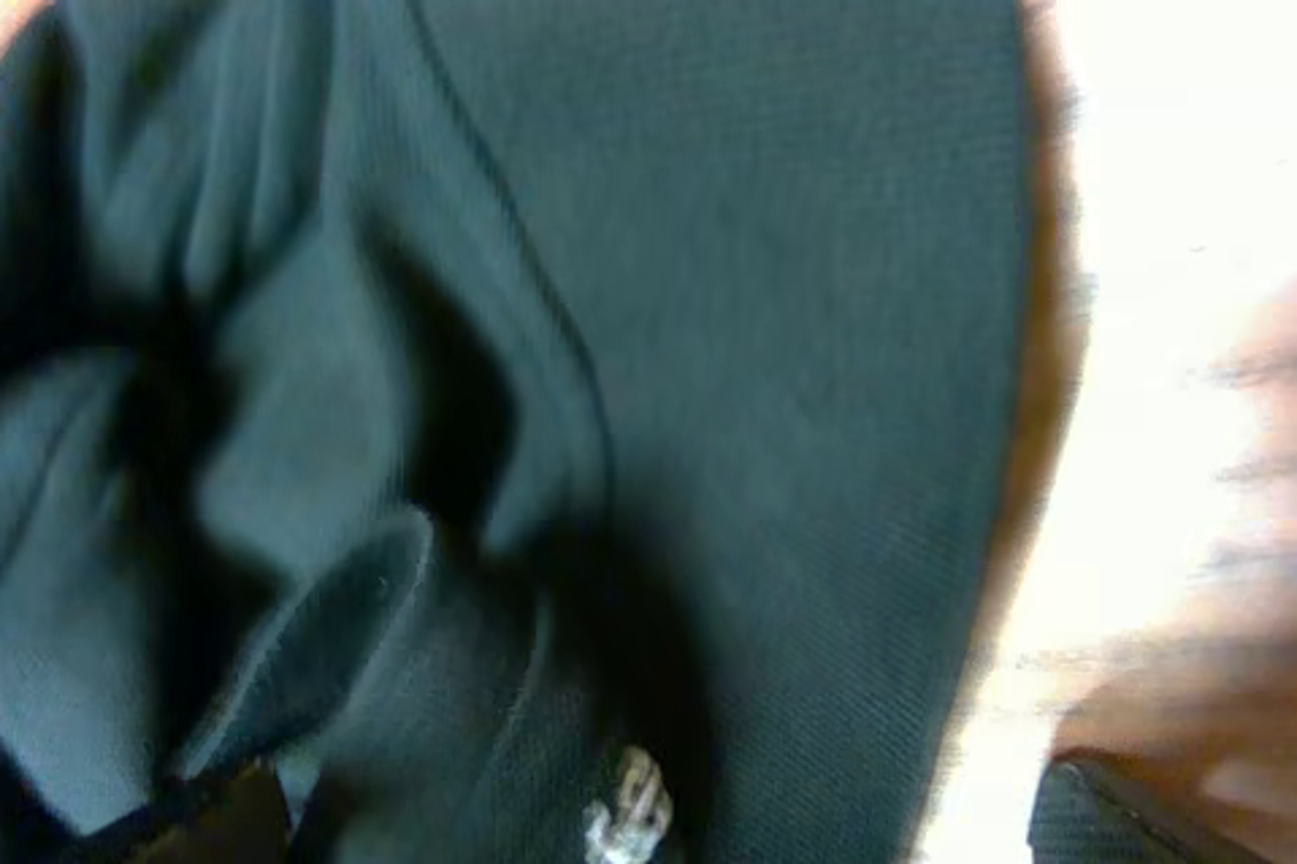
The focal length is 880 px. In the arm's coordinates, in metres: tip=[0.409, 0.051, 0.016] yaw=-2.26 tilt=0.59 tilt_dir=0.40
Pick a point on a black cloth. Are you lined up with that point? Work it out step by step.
Black cloth: pixel (440, 434)
Going straight down, the gripper lands at: (737, 735)
Error right in the image ≈ -0.038 m
Error up in the image ≈ 0.037 m
Image right, in the arm's axes = (cos(yaw), sin(yaw)) = (cos(-2.26), sin(-2.26)) = (-0.636, -0.772)
Image up, in the arm's axes = (-sin(yaw), cos(yaw)) = (0.772, -0.636)
Move = error right · image right + error up · image up = -0.038 · (-0.636, -0.772) + 0.037 · (0.772, -0.636) = (0.053, 0.006) m
Goal = tip + move = (0.409, 0.051) + (0.053, 0.006) = (0.462, 0.057) m
Distance to move = √(0.053² + 0.006²) = 0.053 m
Lined up (within 0.02 m)? 0.053 ≥ 0.02, so no
